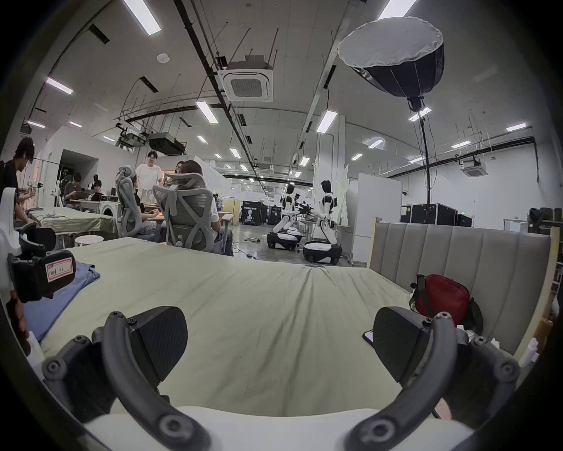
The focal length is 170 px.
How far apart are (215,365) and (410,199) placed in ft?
26.407

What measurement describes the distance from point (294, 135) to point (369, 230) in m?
5.634

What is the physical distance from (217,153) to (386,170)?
320.77 inches

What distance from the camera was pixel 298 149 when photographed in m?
6.873

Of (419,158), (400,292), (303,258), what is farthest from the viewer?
(419,158)

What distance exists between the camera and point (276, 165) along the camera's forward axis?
786.9 cm

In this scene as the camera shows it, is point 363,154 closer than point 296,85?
No

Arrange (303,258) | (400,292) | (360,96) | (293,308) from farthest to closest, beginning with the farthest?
(360,96)
(303,258)
(400,292)
(293,308)

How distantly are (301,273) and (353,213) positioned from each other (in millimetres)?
2589

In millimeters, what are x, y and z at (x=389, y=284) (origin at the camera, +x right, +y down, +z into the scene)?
(587, 319, 747)

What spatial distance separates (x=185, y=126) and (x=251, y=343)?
815.1cm

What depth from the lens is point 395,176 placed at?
6.461 metres

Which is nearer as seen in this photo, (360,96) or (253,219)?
(360,96)

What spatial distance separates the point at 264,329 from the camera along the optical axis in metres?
0.393

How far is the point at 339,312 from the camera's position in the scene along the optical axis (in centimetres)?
50.2

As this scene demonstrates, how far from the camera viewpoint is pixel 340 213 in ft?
11.321

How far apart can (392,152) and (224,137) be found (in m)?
7.531

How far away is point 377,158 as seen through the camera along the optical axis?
646.5 centimetres

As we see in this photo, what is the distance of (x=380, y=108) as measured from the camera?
420.5 cm

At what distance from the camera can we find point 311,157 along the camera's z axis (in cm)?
679.4

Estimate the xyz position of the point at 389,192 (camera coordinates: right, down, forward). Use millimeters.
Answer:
(2071, -632, 2737)

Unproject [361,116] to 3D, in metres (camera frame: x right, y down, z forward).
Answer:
(3.027, -4.148, 5.015)
